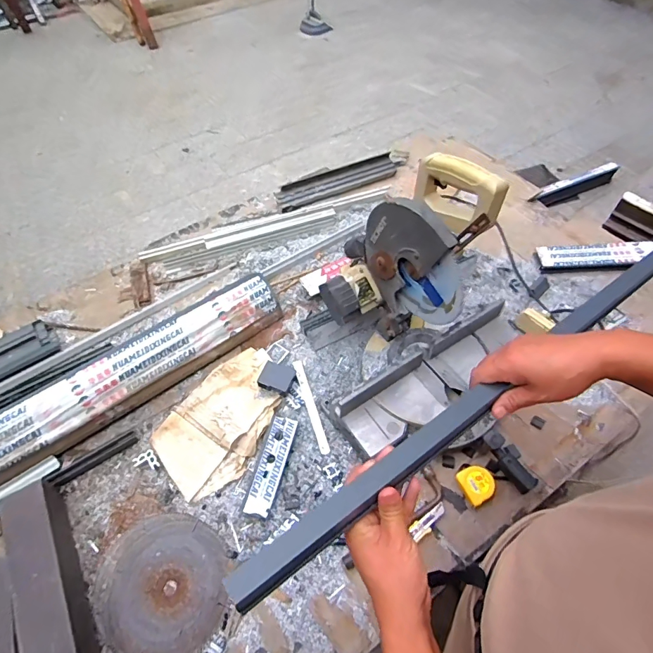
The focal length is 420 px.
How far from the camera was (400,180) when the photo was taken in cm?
142.0

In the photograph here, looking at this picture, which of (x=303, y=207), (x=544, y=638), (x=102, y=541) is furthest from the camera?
(x=303, y=207)

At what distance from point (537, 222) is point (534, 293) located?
0.30 metres

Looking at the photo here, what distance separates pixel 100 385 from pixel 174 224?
1651 millimetres

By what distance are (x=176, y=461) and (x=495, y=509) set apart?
688mm

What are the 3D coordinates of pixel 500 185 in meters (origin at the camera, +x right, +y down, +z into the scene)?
(0.273, -0.221, 0.651)

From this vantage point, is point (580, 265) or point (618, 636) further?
point (580, 265)

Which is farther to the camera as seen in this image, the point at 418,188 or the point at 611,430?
the point at 611,430

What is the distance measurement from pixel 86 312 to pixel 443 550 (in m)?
1.06

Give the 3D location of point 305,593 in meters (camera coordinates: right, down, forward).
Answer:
(-0.039, 0.501, 0.780)

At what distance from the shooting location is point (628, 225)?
4.259ft

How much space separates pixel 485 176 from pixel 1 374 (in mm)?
1178

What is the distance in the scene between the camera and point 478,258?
4.031 feet

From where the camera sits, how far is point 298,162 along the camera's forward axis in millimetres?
2736

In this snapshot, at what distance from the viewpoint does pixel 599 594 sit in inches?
11.60

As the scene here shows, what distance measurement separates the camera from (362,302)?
0.93 m

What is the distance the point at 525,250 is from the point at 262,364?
2.837 ft

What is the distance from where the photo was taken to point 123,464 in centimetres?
93.3

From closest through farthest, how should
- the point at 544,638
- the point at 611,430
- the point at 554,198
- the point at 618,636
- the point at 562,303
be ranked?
the point at 618,636 < the point at 544,638 < the point at 611,430 < the point at 562,303 < the point at 554,198

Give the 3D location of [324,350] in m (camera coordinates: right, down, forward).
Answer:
(-0.004, 0.060, 1.058)

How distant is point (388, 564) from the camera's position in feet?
1.42

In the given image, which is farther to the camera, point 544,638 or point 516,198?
point 516,198

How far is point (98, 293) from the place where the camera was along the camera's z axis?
3.865 ft
